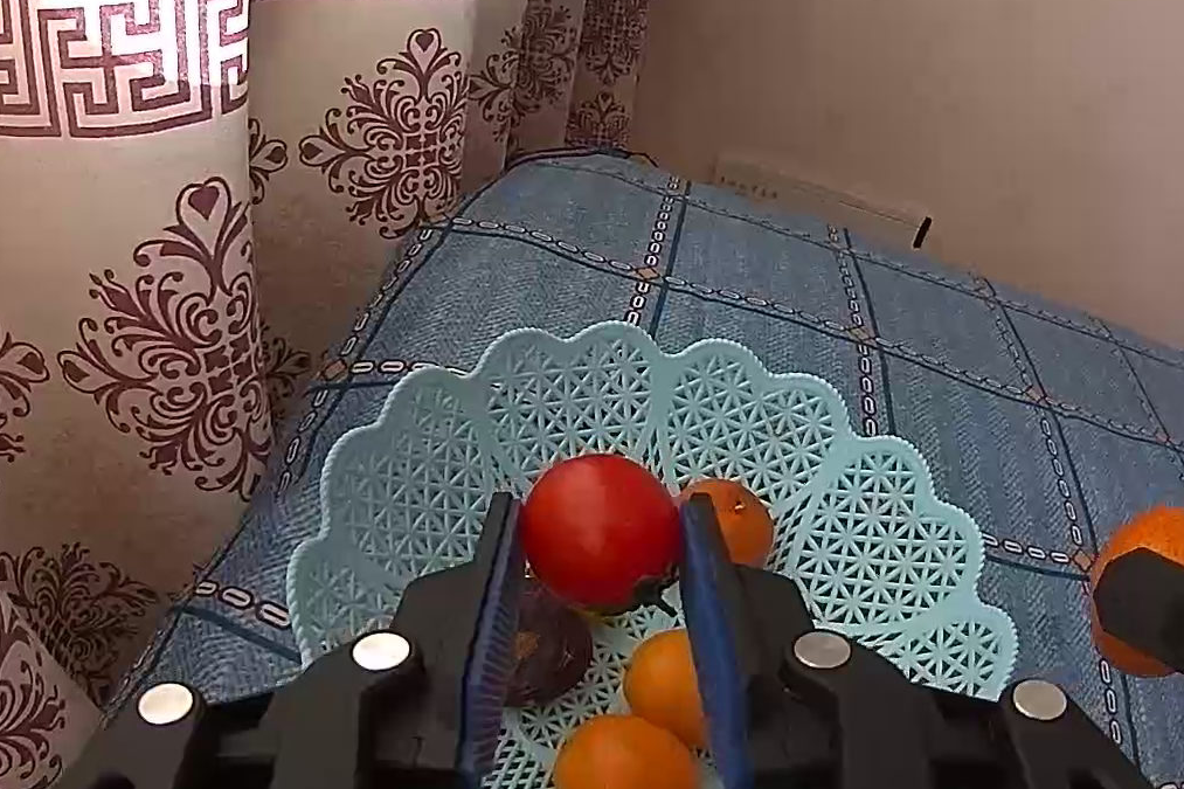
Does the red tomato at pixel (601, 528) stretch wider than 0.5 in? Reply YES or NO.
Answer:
YES
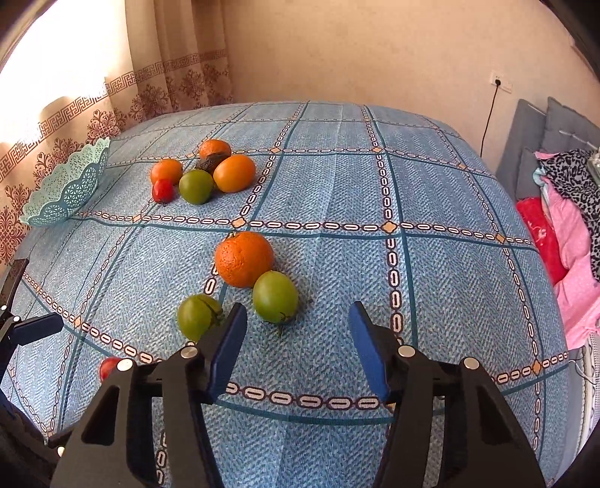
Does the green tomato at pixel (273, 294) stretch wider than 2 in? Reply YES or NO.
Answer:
NO
